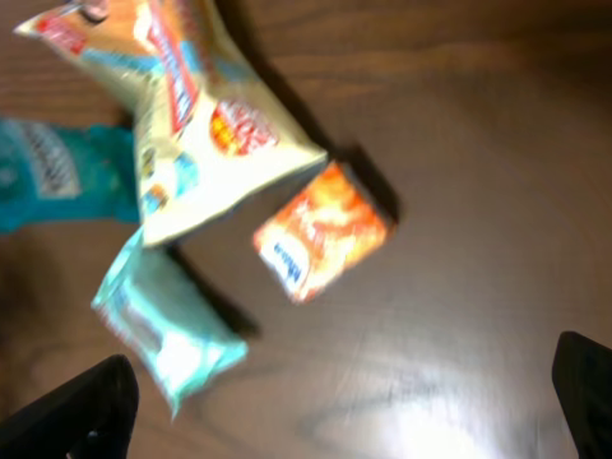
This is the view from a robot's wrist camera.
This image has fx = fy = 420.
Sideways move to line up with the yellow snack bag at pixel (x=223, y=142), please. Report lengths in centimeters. 6.3 cm to the left
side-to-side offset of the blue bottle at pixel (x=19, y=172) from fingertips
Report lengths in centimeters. 17.1 cm to the left
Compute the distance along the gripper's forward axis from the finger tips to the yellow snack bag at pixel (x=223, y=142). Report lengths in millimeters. 164 mm
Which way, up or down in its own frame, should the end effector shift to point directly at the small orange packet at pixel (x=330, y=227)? down
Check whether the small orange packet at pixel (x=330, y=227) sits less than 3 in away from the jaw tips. no
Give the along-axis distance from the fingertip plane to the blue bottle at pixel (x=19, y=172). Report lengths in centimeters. 14.3 cm
